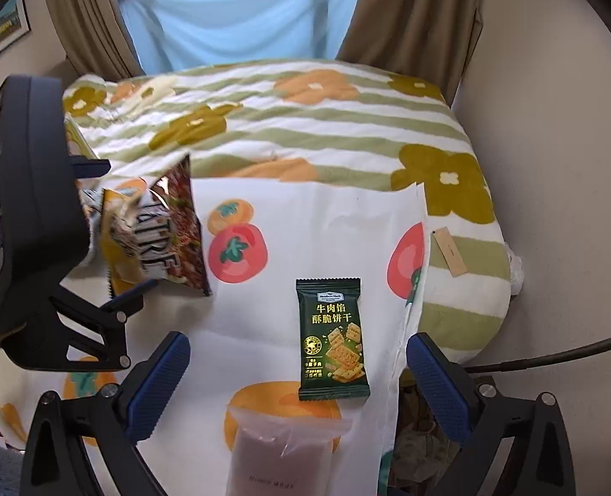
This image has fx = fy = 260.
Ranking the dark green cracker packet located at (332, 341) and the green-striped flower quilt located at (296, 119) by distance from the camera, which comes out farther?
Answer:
the green-striped flower quilt
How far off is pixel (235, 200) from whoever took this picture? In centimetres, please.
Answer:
26.6 cm
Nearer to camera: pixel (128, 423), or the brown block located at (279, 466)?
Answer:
pixel (128, 423)
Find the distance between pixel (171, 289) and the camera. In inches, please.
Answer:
8.3 in
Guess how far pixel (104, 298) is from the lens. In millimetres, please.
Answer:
203 mm
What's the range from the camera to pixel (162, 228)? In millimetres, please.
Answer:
174 mm
